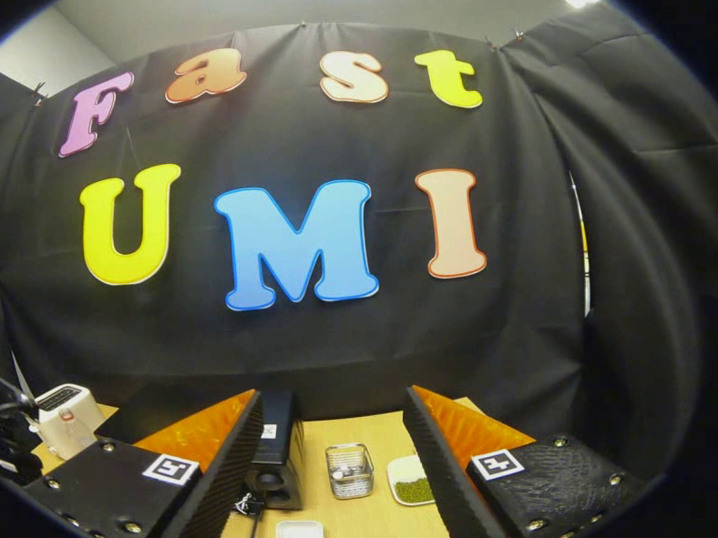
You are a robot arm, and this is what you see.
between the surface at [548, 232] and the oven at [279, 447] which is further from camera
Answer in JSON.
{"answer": "surface at [548, 232]"}
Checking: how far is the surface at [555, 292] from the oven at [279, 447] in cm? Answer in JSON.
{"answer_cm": 72.8}
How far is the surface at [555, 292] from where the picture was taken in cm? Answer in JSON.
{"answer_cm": 63.6}
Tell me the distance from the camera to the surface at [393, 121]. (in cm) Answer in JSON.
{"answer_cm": 65.0}
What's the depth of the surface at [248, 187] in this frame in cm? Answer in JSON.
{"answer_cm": 59.4}
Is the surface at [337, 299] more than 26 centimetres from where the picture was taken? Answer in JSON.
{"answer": true}
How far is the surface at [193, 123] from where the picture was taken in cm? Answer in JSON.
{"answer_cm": 55.5}
